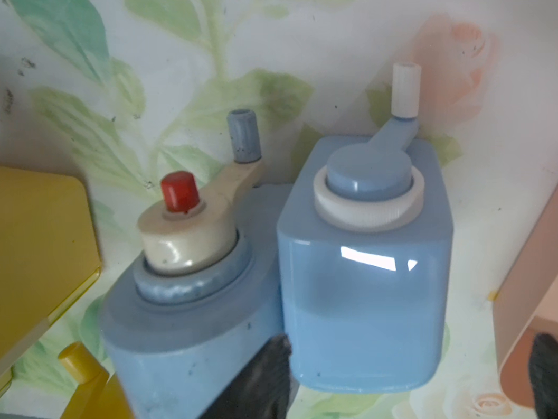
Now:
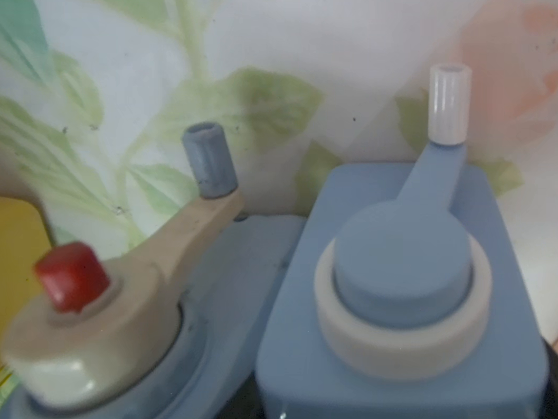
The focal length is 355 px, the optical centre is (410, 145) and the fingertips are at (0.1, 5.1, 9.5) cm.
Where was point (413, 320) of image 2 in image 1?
[375, 197]
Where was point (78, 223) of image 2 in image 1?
[114, 196]
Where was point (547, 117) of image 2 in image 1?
[475, 102]
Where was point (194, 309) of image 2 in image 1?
[243, 230]
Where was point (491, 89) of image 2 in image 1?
[434, 82]
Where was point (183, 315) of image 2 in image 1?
[239, 232]
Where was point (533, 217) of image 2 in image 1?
[472, 181]
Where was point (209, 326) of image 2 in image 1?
[252, 241]
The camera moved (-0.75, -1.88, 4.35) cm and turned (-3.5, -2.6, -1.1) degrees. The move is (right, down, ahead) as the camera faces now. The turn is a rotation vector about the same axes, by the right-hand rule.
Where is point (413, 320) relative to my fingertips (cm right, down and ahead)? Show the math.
In image 1: (375, 197)
Lens distortion: small
Corrected for the turn = (375, 197) rotated by (3.5, 2.6, 1.1) degrees = (391, 174)
Shift in y = 174 - 320 = -146 px
Pixels from centre = 174 - 145 = 29 px
Depth = (focal length * move down - pixels from centre * move ahead) / shift = (355 * (-1.88) - 29 * 4.35) / (-146) = (-667.4 - 126.15) / (-146) = -793.55 / (-146) = 5.4 cm
Right of the camera ≈ 0.0 cm
Down from the camera ≈ 2.5 cm
Offset = (right, down, depth) - fingertips = (0.0, 2.5, 5.4) - (0.1, 5.1, 9.5) = (-0.1, -2.6, -4.1) cm
If I closed now, would that point be between the fingertips? no
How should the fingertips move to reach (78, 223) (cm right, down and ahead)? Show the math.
In image 1: (114, 196)
Lens distortion: small
Corrected for the turn = (114, 196) rotated by (3.5, 2.6, 1.1) degrees = (141, 167)
Shift in x = 141 - 78 = 63 px
Pixels from centre = 141 - 410 = -269 px
Depth = (focal length * move right - pixels from centre * move ahead) / shift = (355 * (-0.75) - (-269) * 4.35) / 63 = (-266.25 - (-1170.15)) / 63 = 903.9 / 63 = 14.3 cm
Right of the camera ≈ -13.4 cm
Down from the camera ≈ 2.9 cm
Offset = (right, down, depth) - fingertips = (-13.4, 2.9, 14.3) - (0.1, 5.1, 9.5) = (-13.5, -2.2, 4.8) cm
If I closed now, would that point be between the fingertips? no
